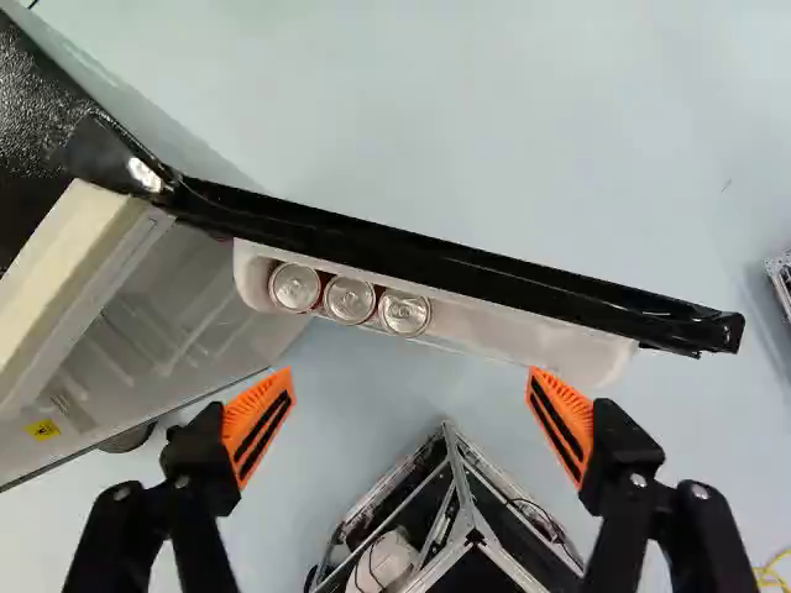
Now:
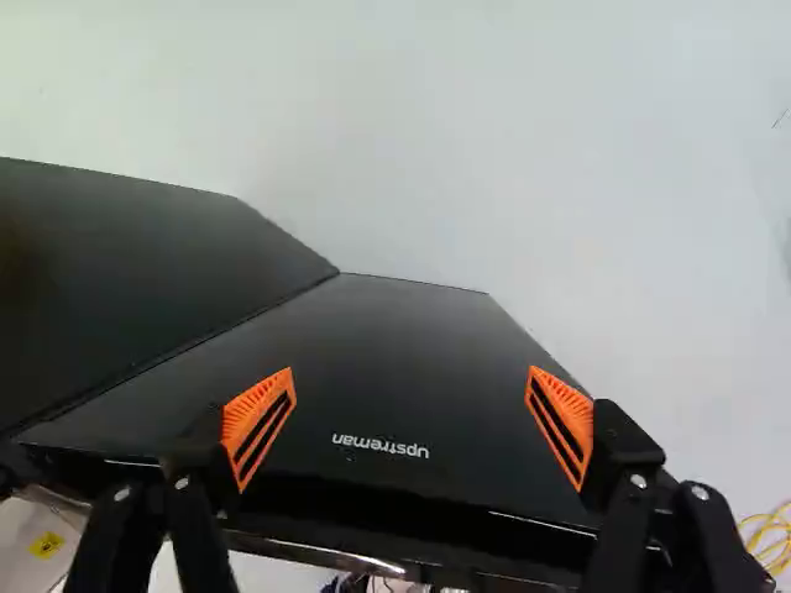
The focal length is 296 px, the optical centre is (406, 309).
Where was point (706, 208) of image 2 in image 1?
[671, 250]
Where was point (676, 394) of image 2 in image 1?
[659, 421]
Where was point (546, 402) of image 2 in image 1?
on the gripper
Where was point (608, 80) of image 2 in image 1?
[589, 146]
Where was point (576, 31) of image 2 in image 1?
[565, 109]
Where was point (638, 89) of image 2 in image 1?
[612, 155]
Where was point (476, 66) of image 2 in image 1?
[488, 123]
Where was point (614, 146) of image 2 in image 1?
[594, 194]
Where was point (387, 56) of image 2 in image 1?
[420, 107]
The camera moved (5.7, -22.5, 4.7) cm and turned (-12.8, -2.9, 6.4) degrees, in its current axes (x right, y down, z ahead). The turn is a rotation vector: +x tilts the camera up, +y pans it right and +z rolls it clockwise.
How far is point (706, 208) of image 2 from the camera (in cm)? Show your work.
Same point in image 1: (671, 250)
Lens distortion: too large to triangulate
Depth ≈ 83.1 cm
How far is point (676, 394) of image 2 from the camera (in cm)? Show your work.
Same point in image 1: (659, 421)
Lens distortion: small
With the camera's turn undone = (659, 421) rotated by (12.8, 2.9, -6.4) degrees = (680, 325)
Disparity in y = 325 - 394 = -69 px
Pixels from centre = 325 - 309 = 16 px
Depth = (focal length * move down - pixels from centre * move ahead) / disparity = (296 * (-22.5) - 16 * 4.7) / (-69) = (-6660 - 75.2) / (-69) = -6735.2 / (-69) = 97.6 cm
